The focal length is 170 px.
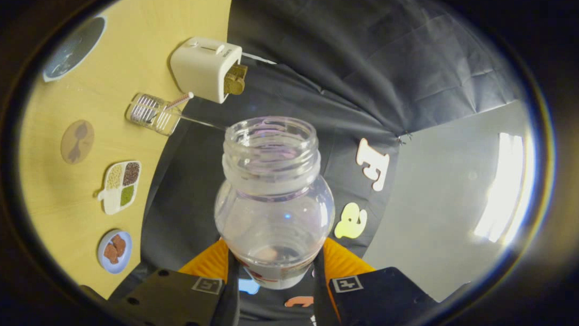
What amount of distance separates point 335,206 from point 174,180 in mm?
799

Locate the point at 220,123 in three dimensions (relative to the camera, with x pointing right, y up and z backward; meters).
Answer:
(-0.308, 0.205, -0.725)

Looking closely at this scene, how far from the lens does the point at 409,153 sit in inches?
47.36

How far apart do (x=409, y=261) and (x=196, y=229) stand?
154.1cm

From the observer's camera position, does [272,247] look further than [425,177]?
No

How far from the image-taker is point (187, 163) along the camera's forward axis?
641 millimetres

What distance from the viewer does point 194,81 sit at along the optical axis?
367 mm

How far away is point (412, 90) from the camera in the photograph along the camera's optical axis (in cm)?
73.5

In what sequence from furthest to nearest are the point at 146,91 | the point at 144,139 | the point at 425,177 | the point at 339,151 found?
1. the point at 425,177
2. the point at 339,151
3. the point at 144,139
4. the point at 146,91

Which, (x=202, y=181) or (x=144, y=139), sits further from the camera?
(x=202, y=181)

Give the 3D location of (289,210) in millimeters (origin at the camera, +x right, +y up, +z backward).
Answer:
(0, -25, -78)

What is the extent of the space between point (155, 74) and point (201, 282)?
0.46m

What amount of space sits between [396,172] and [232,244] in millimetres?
1414

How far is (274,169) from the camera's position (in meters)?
0.07

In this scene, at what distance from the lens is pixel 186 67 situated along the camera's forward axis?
0.30 meters

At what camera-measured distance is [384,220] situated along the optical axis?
106.6cm

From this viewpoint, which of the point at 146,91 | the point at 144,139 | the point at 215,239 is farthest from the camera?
the point at 215,239

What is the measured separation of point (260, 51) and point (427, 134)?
1.49 metres

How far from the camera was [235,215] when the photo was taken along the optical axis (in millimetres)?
78

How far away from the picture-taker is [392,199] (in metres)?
1.11

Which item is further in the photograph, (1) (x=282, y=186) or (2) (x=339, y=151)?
(2) (x=339, y=151)

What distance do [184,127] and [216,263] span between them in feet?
2.44

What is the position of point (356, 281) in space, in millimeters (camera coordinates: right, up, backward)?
(35, -67, -62)
